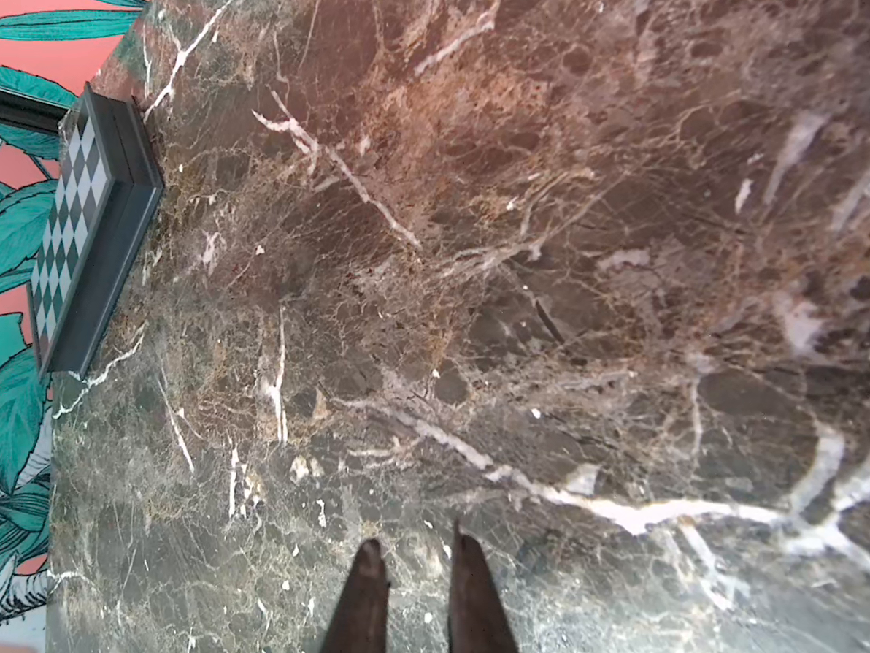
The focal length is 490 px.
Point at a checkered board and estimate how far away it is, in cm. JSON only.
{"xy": [109, 180], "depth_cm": 38.0}
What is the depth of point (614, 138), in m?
0.16
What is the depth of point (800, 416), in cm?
12.6
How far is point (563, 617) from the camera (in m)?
0.16
